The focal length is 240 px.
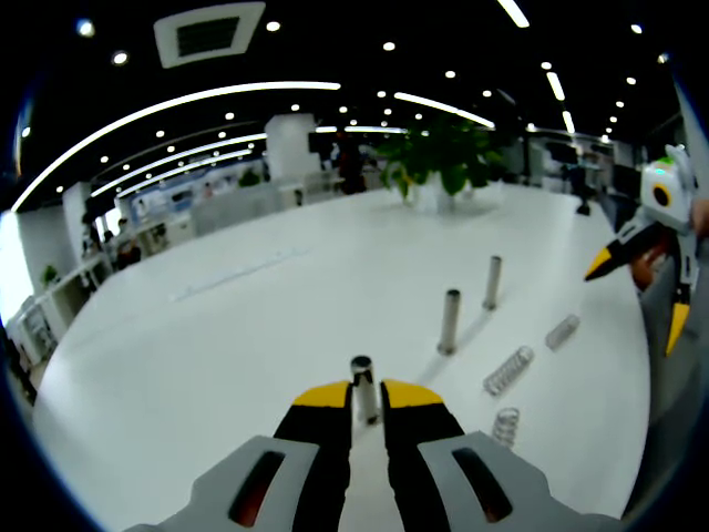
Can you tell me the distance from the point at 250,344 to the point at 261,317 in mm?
48

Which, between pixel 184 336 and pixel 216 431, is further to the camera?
pixel 184 336

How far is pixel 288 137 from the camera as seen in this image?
410.6cm

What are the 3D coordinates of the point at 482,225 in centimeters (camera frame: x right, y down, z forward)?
(28.8, -10.8, 49.9)

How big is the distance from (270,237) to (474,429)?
0.600 m

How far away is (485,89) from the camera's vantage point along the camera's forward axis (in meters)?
3.341

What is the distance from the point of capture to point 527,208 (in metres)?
0.663

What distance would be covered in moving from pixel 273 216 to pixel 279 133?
4.234 meters

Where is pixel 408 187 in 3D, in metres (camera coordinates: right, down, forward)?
(0.138, -0.246, 0.654)

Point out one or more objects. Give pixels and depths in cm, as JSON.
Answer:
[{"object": "pin", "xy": [362, 388], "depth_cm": 11.3}]

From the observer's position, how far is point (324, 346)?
0.682ft

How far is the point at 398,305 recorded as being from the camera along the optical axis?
0.841 ft

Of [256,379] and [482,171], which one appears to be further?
[482,171]

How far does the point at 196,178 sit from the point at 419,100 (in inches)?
215.06

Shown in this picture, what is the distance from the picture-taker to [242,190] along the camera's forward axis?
89.1 centimetres

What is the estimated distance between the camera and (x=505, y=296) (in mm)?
240

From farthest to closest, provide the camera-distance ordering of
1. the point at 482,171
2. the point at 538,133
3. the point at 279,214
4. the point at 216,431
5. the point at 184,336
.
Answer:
the point at 538,133, the point at 279,214, the point at 482,171, the point at 184,336, the point at 216,431

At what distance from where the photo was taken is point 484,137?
0.511 meters
